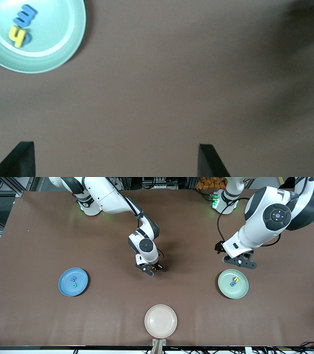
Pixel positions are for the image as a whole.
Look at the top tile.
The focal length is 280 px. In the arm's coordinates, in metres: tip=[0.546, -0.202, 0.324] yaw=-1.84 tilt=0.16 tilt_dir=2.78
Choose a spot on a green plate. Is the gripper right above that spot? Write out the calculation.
Green plate: at (68, 31)
Where the gripper would land: (131, 42)
Gap right in the picture ≈ -0.105 m
Gap up in the picture ≈ 0.022 m
Picture right, in the arm's axes = (cos(yaw), sin(yaw)) = (cos(-1.84), sin(-1.84)) = (-0.266, -0.964)
Picture up, in the arm's axes = (-sin(yaw), cos(yaw)) = (0.964, -0.266)
Move = gap right × picture right + gap up × picture up = -0.105 × (-0.266, -0.964) + 0.022 × (0.964, -0.266) = (0.049, 0.095) m
New position = tip + move = (0.546, -0.202) + (0.049, 0.095) = (0.595, -0.107) m
Distance to move = √(0.049² + 0.095²) = 0.107 m
Lined up (within 0.02 m)? 0.107 ≥ 0.02, so no
